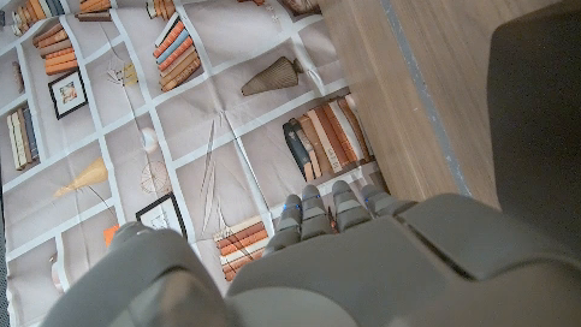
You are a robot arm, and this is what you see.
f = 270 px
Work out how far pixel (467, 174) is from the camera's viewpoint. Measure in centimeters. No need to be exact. about 25 cm
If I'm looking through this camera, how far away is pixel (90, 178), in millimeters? about 590 mm
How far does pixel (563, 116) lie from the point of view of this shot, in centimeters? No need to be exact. about 11 cm
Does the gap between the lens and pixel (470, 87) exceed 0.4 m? no
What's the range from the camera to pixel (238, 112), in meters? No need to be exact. about 0.57 m
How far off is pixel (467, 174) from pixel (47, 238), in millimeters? about 798 mm
